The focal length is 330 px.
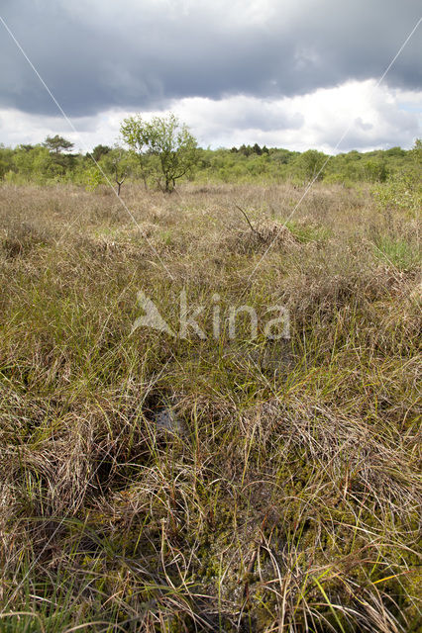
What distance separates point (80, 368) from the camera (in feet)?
7.12

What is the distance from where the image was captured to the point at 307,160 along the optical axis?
16391mm

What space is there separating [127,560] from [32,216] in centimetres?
576

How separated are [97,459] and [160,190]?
36.3ft

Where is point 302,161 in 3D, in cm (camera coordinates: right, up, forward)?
(468, 791, 1677)

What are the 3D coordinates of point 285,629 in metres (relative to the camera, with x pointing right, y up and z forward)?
(0.25, -1.03, 1.08)

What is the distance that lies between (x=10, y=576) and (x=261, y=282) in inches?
116

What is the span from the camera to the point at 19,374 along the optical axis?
7.34ft

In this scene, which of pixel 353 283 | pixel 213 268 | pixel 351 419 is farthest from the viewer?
pixel 213 268

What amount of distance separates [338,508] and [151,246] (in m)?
3.62

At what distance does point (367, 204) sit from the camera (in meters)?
6.98

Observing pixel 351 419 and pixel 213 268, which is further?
pixel 213 268

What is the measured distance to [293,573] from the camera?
1.23 meters

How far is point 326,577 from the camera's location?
119 centimetres

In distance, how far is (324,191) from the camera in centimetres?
966

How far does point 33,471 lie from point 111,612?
80 cm

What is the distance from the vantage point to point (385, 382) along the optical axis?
83.1 inches

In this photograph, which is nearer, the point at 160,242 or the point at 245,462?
the point at 245,462

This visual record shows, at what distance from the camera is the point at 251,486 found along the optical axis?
5.20 feet

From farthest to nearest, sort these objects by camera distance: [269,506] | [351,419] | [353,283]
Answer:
1. [353,283]
2. [351,419]
3. [269,506]

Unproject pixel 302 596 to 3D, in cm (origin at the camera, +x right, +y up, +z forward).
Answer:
(31, -95, 111)

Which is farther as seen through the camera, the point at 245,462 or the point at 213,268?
the point at 213,268

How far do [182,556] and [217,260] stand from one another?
3.37 m
